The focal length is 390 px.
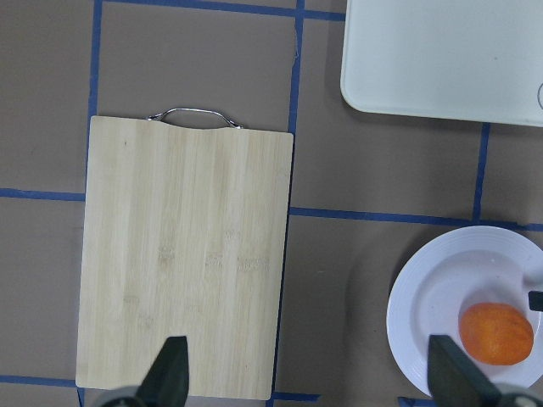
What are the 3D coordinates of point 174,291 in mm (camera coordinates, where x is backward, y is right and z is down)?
(-477, -122, 108)

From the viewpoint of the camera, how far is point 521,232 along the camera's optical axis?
500 millimetres

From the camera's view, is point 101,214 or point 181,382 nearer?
point 181,382

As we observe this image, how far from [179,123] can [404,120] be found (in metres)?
0.275

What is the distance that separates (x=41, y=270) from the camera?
0.483 m

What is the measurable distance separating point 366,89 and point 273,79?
11.3cm

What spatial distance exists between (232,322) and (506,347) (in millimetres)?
311

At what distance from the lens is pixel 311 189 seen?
0.487 metres

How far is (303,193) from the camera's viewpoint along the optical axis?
1.596ft

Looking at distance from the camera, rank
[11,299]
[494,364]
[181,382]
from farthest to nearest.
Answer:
[11,299] > [494,364] > [181,382]

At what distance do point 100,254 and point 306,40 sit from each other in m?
0.359

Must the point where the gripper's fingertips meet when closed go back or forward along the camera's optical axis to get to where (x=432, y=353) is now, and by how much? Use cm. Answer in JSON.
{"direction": "back", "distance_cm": 1.8}

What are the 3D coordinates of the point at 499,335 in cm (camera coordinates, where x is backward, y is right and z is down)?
(-43.6, 24.9, 14.8)

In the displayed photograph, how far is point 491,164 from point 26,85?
578 mm

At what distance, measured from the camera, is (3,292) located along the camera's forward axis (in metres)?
0.483

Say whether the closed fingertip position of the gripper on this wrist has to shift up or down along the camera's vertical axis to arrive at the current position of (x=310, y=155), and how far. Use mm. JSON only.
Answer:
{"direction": "up", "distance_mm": 117}

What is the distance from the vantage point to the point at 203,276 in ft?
1.563

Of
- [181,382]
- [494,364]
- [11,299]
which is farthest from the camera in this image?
[11,299]

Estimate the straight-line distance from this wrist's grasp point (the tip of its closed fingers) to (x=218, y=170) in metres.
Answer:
0.334

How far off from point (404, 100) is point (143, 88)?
31.6 cm

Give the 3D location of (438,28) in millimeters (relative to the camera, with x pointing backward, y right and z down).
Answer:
(-475, 198, -212)

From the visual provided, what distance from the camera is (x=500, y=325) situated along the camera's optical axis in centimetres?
43.9

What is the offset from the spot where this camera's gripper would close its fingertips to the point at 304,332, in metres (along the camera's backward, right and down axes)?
(-0.337, 0.025, 0.107)

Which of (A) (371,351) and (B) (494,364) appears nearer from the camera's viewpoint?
(B) (494,364)

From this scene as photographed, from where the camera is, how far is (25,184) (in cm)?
47.5

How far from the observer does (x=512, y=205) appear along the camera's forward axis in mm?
497

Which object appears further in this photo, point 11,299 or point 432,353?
point 11,299
